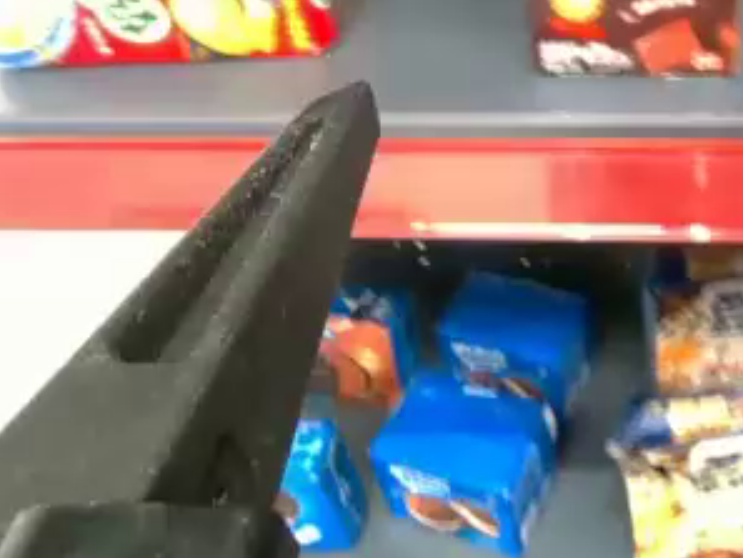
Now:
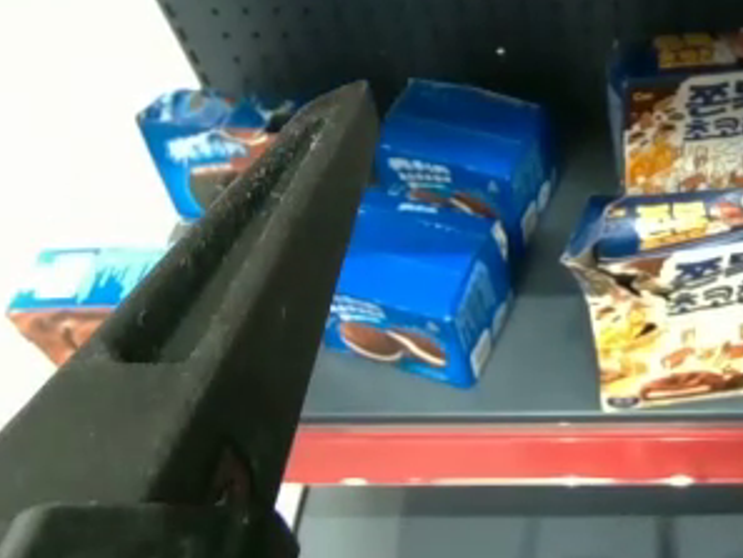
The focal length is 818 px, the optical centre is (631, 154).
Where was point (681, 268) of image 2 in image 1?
[708, 461]
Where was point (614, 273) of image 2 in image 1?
[652, 464]
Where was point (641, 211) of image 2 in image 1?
[673, 405]
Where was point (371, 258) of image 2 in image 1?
[438, 435]
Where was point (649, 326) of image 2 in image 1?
[680, 509]
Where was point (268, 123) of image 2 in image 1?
[352, 311]
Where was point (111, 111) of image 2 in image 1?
hidden
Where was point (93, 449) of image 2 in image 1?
on the gripper
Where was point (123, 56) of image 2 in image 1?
hidden
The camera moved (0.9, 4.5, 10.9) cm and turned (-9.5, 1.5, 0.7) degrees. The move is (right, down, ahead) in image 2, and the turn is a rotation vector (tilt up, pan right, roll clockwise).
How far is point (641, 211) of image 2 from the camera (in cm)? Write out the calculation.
In image 1: (673, 405)
Lens distortion: small
With the camera's turn undone = (673, 405) rotated by (9.5, -1.5, -0.7) degrees = (653, 262)
Disparity in y = 262 - 211 = 51 px
Pixels from centre = 262 - 154 = 108 px
Depth = (focal length * move down - pixels from centre * move ahead) / disparity = (818 * 4.5 - 108 * 10.9) / 51 = (3681 - 1177.2) / 51 = 2503.8 / 51 = 49.1 cm
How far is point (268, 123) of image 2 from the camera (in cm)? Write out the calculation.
In image 1: (352, 311)
Lens distortion: small
With the camera's turn undone = (352, 311) rotated by (9.5, -1.5, -0.7) degrees = (334, 178)
Disparity in x = 334 - 268 = 66 px
Pixels from centre = 334 - 631 = -297 px
Depth = (focal length * move right - pixels from centre * move ahead) / disparity = (818 * 0.9 - (-297) * 10.9) / 66 = (736.2 - (-3237.3)) / 66 = 3973.5 / 66 = 60.2 cm
